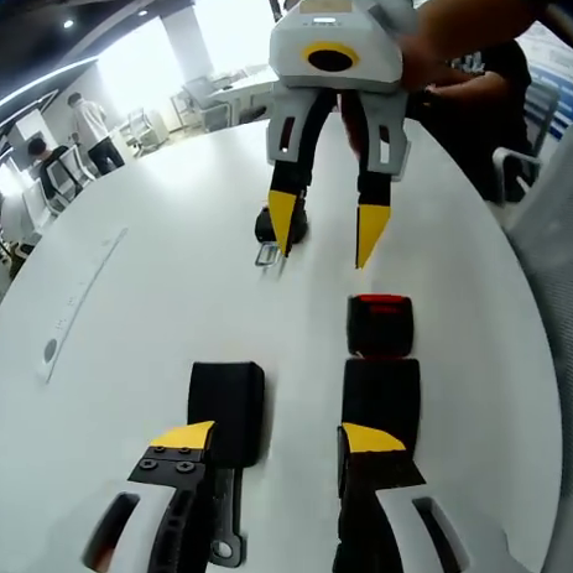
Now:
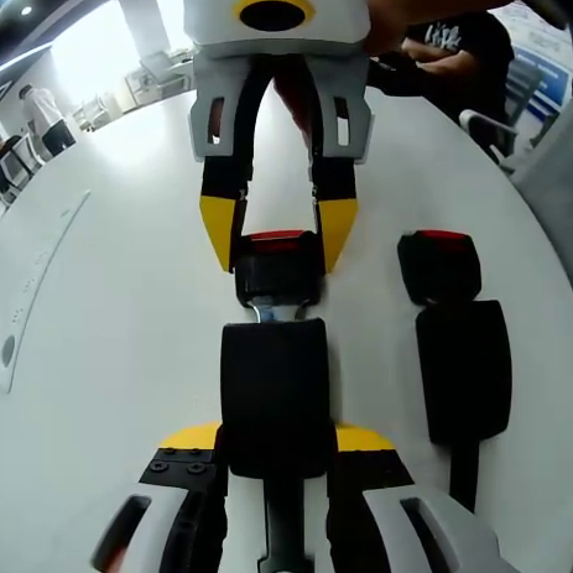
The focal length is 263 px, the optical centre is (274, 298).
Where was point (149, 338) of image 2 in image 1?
[158, 356]
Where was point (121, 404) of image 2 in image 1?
[132, 399]
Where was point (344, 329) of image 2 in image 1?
[289, 368]
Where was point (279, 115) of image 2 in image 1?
hidden
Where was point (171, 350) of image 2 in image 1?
[171, 367]
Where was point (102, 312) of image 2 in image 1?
[128, 332]
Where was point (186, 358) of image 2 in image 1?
[180, 373]
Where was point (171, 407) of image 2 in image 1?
[164, 405]
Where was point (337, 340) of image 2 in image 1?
[282, 375]
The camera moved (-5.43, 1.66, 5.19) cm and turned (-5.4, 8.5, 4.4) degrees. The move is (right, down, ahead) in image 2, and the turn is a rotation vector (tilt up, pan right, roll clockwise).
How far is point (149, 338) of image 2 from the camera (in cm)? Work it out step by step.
Same point in image 1: (158, 356)
Lens distortion: too large to triangulate
Estimated depth ≈ 15.9 cm
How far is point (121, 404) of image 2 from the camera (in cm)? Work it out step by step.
Same point in image 1: (132, 399)
Lens distortion: too large to triangulate
Estimated depth ≈ 14.0 cm
